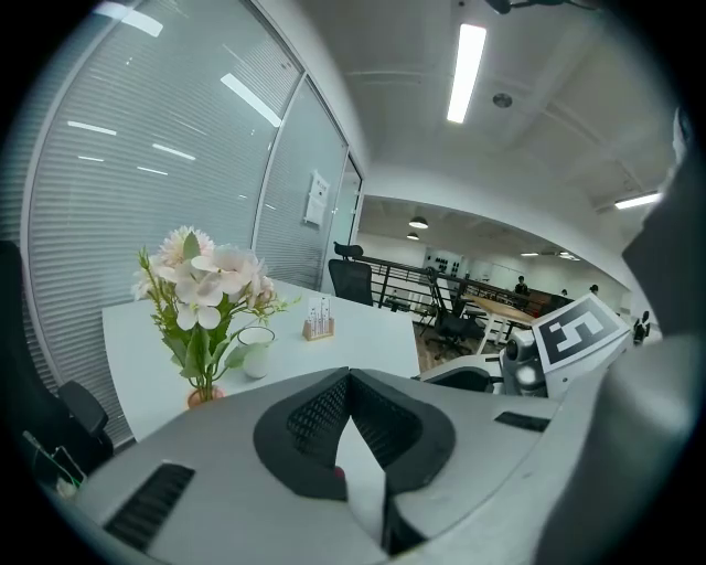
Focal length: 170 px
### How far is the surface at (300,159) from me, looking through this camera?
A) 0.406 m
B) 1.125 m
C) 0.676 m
B

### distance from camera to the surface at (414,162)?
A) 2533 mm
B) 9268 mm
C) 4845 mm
A

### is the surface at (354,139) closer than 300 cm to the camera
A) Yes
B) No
A

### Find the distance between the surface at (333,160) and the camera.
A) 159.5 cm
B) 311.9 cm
A

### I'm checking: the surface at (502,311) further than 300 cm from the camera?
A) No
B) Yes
A

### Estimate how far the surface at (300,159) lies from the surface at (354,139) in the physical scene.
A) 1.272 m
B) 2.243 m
A

